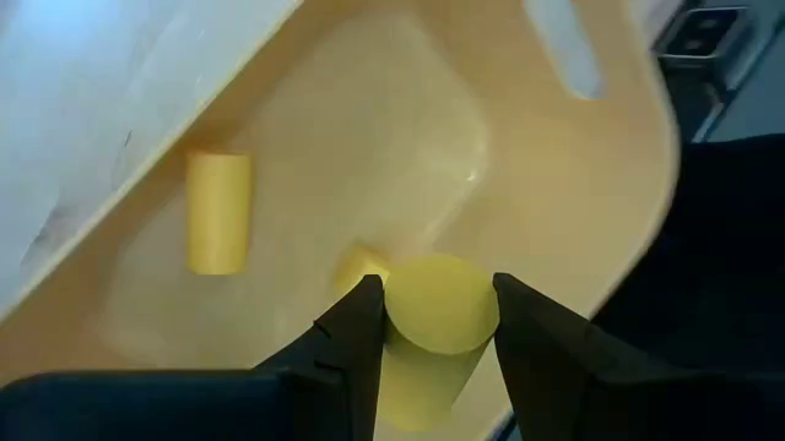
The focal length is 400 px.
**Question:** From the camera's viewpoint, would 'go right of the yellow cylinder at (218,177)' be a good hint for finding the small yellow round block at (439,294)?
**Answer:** yes

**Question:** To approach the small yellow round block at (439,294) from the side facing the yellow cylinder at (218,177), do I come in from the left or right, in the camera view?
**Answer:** left

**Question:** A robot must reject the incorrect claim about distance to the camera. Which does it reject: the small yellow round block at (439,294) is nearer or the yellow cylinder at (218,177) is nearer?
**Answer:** the yellow cylinder is nearer

